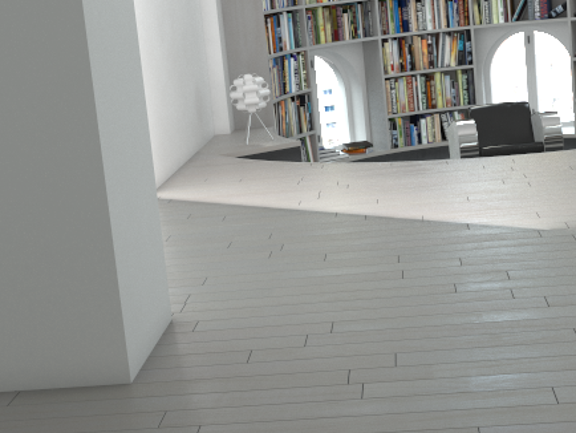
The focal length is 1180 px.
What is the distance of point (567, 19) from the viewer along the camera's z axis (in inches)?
437

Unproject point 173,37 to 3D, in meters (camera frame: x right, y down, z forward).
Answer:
(-0.82, -1.27, 8.32)

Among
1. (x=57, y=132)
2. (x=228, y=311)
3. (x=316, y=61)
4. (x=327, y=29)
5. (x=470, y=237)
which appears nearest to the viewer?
(x=57, y=132)

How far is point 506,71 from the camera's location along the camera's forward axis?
1372 inches

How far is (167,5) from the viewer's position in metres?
8.22

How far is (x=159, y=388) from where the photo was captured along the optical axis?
12.1 ft

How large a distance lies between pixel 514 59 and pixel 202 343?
3196cm

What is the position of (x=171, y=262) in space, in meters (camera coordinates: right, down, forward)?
(-0.53, 0.21, 5.37)

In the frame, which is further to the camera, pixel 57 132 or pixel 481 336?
pixel 481 336

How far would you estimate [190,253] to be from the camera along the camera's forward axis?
5.52m

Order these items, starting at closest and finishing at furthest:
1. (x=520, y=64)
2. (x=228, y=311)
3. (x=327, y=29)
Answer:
(x=228, y=311) < (x=327, y=29) < (x=520, y=64)

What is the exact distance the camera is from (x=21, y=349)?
148 inches

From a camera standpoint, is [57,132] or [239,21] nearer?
[57,132]

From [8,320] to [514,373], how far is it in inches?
62.4

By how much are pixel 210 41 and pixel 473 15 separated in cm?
327

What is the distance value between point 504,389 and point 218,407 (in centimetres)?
83

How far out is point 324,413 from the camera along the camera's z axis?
3.34m

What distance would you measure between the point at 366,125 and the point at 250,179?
4530 millimetres

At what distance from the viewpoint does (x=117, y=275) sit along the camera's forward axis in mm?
3691

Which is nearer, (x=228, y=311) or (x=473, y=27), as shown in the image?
(x=228, y=311)

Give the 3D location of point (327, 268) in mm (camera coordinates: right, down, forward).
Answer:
(164, 219, 4957)

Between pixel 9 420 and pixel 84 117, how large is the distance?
0.94 meters

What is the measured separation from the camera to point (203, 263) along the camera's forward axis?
5279 mm
